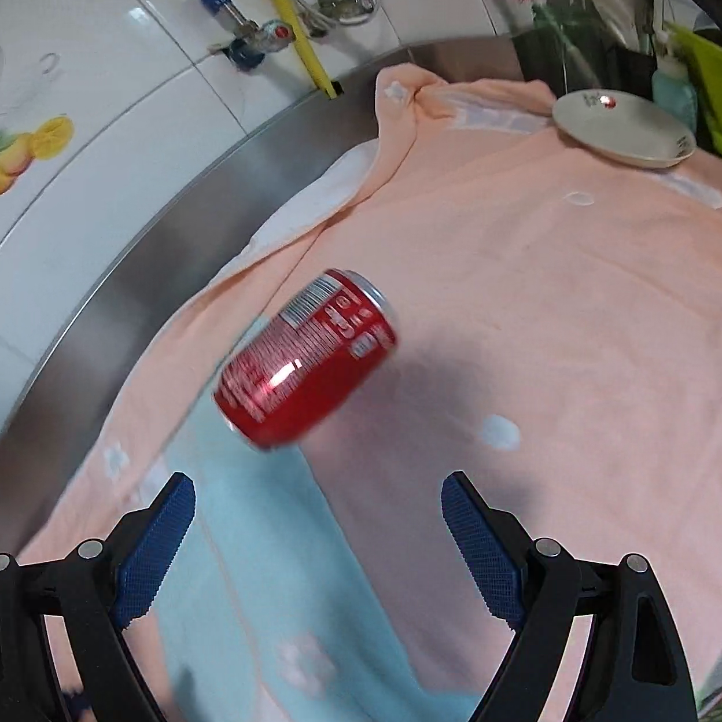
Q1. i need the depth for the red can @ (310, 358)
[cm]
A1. about 18.8cm

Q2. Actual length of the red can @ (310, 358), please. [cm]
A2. about 11.0cm

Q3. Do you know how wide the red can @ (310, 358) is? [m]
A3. about 0.063m

